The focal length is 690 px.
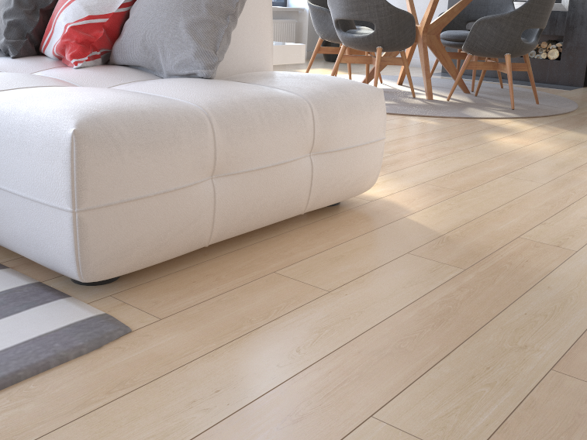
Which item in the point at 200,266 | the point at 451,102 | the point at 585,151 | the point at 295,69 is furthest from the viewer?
the point at 295,69

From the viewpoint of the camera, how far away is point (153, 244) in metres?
1.64

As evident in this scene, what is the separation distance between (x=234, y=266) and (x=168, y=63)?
73 cm

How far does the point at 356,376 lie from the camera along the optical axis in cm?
131

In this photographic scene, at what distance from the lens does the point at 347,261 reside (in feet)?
6.17

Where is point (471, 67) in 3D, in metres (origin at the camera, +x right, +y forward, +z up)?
(1.30, 4.98, 1.12)

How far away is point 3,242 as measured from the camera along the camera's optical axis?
1678 mm

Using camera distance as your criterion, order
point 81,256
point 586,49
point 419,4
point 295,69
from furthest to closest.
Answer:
point 419,4 > point 295,69 > point 586,49 > point 81,256

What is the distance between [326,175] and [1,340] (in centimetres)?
109

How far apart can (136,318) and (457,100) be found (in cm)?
411

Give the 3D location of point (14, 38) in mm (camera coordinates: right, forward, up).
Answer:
(-1012, 2486, 660)

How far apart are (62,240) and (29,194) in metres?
0.14

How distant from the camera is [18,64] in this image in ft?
7.74

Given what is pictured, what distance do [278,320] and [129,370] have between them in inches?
14.1

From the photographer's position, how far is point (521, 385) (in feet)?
4.27

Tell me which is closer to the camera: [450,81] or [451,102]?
[451,102]

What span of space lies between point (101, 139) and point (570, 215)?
5.43 feet

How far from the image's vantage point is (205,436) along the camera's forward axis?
112 cm

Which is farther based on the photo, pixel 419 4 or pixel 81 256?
pixel 419 4

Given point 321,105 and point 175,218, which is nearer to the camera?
point 175,218

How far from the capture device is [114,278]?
5.54 ft

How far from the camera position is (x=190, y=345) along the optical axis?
1.40m

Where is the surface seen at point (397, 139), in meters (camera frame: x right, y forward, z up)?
(0.54, 3.58, 0.42)
